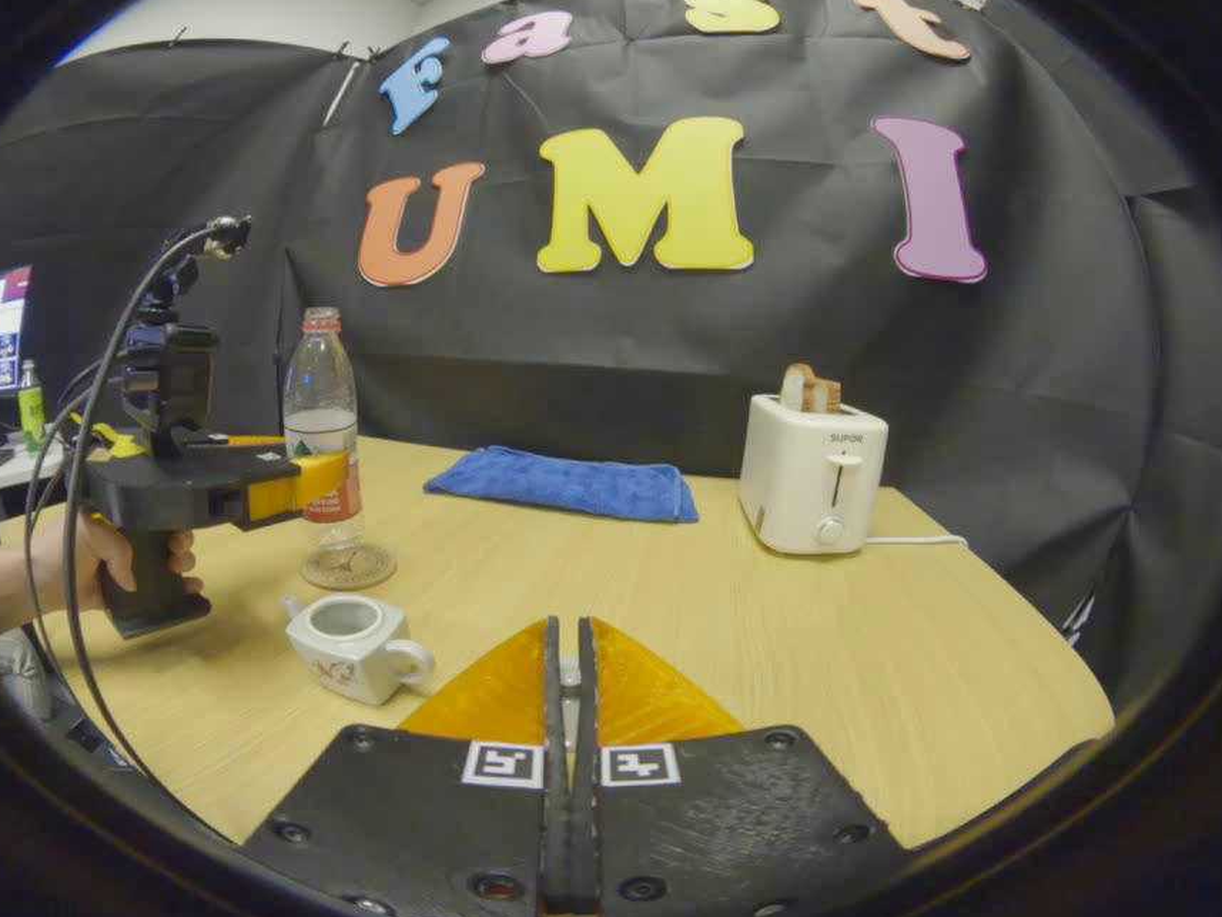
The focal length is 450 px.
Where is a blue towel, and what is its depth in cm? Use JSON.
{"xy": [623, 491], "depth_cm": 58.1}
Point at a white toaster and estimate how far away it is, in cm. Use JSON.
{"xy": [814, 451], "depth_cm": 38.4}
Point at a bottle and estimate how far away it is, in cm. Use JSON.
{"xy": [320, 380], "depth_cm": 30.8}
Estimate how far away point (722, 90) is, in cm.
53.4
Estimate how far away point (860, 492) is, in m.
0.38
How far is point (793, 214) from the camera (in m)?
0.52
